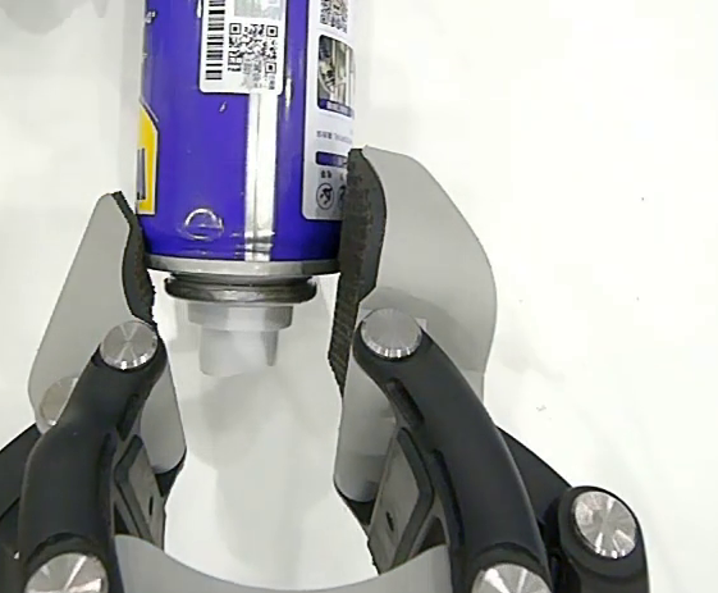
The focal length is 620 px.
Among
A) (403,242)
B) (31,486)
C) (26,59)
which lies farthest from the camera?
(26,59)

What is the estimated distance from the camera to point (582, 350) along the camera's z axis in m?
0.173

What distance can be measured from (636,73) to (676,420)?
94 millimetres

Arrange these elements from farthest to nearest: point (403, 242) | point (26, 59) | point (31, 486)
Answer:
point (26, 59) → point (403, 242) → point (31, 486)

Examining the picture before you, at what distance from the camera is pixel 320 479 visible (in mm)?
170

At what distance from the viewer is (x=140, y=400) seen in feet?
0.275

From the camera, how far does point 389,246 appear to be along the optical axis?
0.099m

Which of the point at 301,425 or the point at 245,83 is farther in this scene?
the point at 301,425

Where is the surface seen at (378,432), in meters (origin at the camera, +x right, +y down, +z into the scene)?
(0.001, 0.019, 0.090)

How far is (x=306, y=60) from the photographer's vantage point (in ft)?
0.344

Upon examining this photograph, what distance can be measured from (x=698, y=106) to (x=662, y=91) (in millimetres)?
11

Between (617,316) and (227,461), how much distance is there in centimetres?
11.0

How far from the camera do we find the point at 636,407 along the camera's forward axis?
0.577 feet

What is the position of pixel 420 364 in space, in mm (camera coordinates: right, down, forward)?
(6, 9, 86)

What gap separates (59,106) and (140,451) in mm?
113

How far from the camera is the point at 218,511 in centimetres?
16.8

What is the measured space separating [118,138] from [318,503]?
4.33 inches

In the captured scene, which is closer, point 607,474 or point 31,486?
point 31,486

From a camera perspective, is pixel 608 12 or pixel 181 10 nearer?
pixel 181 10

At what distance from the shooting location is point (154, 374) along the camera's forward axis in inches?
3.41

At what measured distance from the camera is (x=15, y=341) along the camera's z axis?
0.160 metres

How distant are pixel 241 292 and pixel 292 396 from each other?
2.46 inches

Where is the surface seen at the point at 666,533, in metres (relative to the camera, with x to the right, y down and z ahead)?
(0.079, 0.063, 0.179)
